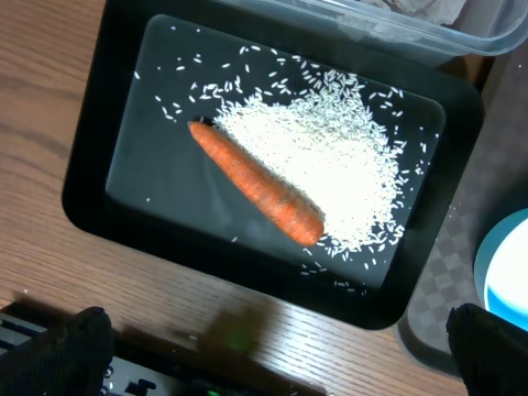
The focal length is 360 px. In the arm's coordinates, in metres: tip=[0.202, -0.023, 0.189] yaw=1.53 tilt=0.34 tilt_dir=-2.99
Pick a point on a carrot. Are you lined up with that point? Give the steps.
Carrot: pixel (283, 207)
Spot straight below the gripper: (292, 217)
Gap right in the image: about -0.007 m
Gap up in the image: about 0.008 m
Image right, in the arm's axes = (cos(yaw), sin(yaw)) = (cos(1.53), sin(1.53)) = (0.041, 0.999)
Image up, in the arm's axes = (-sin(yaw), cos(yaw)) = (-0.999, 0.041)
Move = gap right * image right + gap up * image up = -0.007 * (0.041, 0.999) + 0.008 * (-0.999, 0.041) = (-0.008, -0.007) m
Target = tip + move = (0.202, -0.023) + (-0.008, -0.007) = (0.194, -0.030) m
Length of the move = sqrt((-0.008)^2 + (-0.007)^2) = 0.011 m
Lined up (within 0.02 m)? 0.011 < 0.02, so yes
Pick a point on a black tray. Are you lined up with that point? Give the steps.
Black tray: pixel (161, 226)
Spot straight below the gripper: (292, 217)
Gap right in the image: about -0.112 m
Gap up in the image: about -0.015 m
Image right, in the arm's axes = (cos(yaw), sin(yaw)) = (cos(1.53), sin(1.53)) = (0.041, 0.999)
Image up, in the arm's axes = (-sin(yaw), cos(yaw)) = (-0.999, 0.041)
Move = gap right * image right + gap up * image up = -0.112 * (0.041, 0.999) + (-0.015) * (-0.999, 0.041) = (0.010, -0.113) m
Target = tip + move = (0.202, -0.023) + (0.010, -0.113) = (0.212, -0.136) m
Length of the move = sqrt(0.010^2 + (-0.113)^2) = 0.113 m
Lined up (within 0.02 m)? 0.113 >= 0.02, so no
